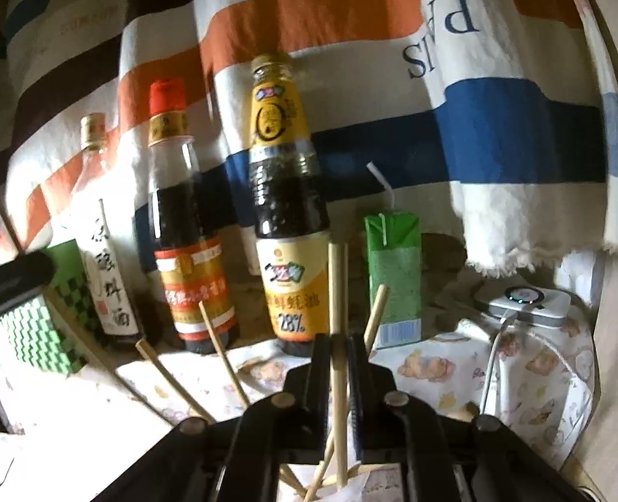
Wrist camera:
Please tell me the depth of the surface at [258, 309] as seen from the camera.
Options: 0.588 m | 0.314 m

0.314 m

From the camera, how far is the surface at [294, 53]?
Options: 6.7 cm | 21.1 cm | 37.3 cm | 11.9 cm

21.1 cm

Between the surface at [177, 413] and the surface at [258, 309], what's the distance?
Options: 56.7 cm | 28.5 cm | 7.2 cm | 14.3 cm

14.3 cm

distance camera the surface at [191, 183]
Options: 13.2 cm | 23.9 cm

23.9 cm

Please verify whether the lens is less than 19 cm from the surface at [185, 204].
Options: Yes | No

No

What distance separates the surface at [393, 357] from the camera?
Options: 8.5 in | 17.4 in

8.5 in

